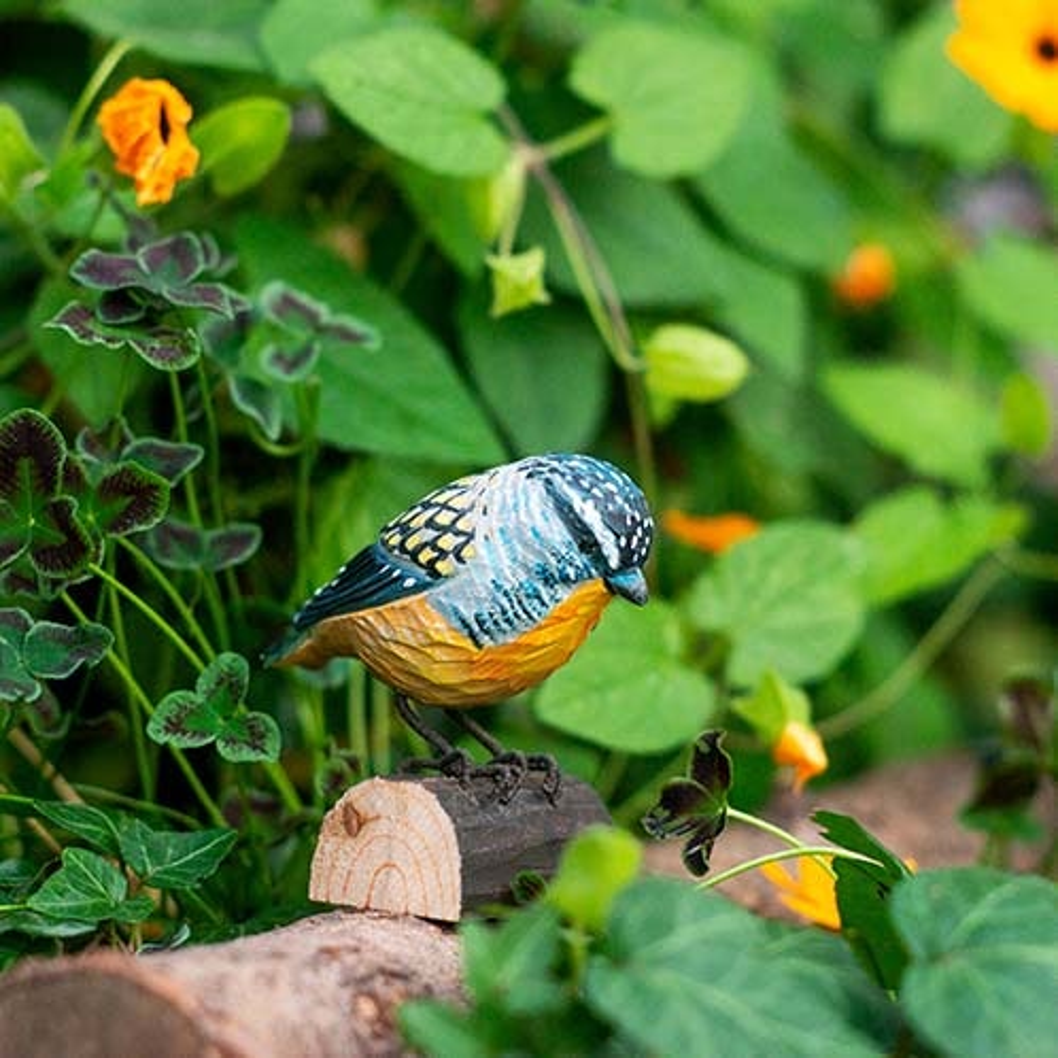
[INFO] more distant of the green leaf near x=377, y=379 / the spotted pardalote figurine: The green leaf
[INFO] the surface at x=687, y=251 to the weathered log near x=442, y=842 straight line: 35.7cm
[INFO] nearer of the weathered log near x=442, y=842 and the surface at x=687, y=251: The weathered log near x=442, y=842
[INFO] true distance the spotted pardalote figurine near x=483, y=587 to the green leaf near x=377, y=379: 20.5cm
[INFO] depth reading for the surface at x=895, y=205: 119.0cm
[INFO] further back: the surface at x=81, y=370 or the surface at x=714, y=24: The surface at x=714, y=24
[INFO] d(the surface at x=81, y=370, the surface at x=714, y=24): 33.9cm
